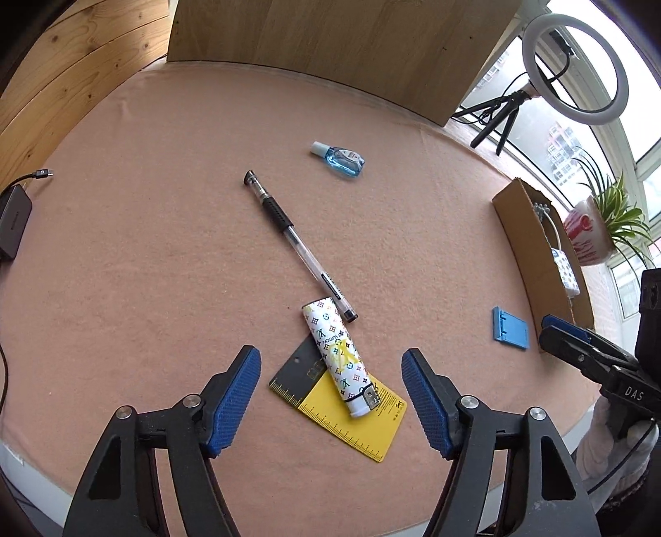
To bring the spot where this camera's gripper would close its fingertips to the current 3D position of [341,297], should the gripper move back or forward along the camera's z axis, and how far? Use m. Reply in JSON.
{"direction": "forward", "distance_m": 0.044}

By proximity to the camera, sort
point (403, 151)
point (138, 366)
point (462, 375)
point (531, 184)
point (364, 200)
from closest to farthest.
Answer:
point (138, 366) < point (462, 375) < point (364, 200) < point (403, 151) < point (531, 184)

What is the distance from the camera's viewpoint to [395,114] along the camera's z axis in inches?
13.45

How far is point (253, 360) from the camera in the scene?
0.10m

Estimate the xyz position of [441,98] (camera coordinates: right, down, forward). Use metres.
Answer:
(0.203, -0.341, 0.349)

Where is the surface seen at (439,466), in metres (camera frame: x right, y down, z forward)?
(0.089, 0.152, 0.154)

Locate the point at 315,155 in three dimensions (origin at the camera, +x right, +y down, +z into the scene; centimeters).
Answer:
(-1.6, -12.8, 23.5)

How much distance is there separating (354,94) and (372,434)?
0.45 metres

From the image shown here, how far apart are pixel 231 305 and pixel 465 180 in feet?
1.19

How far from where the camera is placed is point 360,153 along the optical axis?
10.24 inches

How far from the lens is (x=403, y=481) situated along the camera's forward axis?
141 millimetres

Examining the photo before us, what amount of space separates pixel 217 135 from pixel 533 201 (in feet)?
1.62

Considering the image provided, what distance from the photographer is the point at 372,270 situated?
0.20m

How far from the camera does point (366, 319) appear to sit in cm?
18.3

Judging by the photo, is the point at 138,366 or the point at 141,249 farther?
the point at 141,249

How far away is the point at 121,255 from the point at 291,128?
21.4cm

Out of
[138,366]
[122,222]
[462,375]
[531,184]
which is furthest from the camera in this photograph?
[531,184]

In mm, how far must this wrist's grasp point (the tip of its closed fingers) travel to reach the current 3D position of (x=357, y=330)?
51

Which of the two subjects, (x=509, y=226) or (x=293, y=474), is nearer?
(x=293, y=474)

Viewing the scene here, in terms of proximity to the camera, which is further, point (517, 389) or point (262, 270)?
point (517, 389)

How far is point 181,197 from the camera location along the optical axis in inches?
6.68

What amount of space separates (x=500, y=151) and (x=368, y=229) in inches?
21.03

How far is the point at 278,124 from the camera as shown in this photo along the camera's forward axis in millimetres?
239

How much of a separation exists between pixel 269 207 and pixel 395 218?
0.12 m

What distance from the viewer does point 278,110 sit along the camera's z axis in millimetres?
251

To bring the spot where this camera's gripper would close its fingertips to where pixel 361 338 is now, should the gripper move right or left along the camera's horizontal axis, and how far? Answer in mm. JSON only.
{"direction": "right", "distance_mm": 21}

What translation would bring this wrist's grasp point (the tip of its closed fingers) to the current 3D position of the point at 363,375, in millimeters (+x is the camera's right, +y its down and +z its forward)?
(20, 26, 23)
